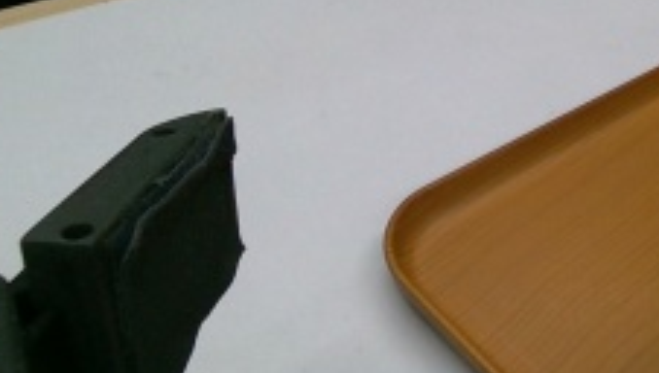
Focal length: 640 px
* **the point at (319, 53) depth from viewpoint (millimeters):** 366
* **closest between the point at (193, 240) and the point at (330, 246):** point at (193, 240)
* **viewer distance to the point at (567, 39) (millimeters):** 346
* **d(the point at (572, 225), the point at (193, 240)) (millimeters):** 175
* **the point at (572, 225) distance from lens (millimeters):** 228
* **3D distance between the point at (567, 39) and the point at (319, 53) (millimeters):** 144
